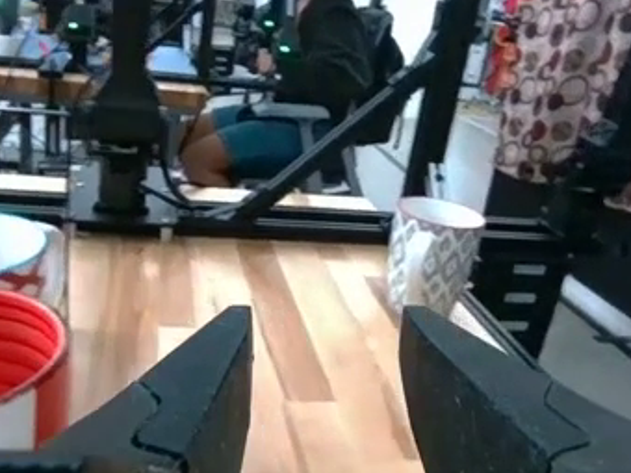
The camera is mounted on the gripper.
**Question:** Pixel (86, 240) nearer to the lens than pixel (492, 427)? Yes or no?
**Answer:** no

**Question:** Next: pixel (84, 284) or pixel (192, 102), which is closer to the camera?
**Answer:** pixel (84, 284)

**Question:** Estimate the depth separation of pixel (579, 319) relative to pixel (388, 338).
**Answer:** around 193.4 centimeters

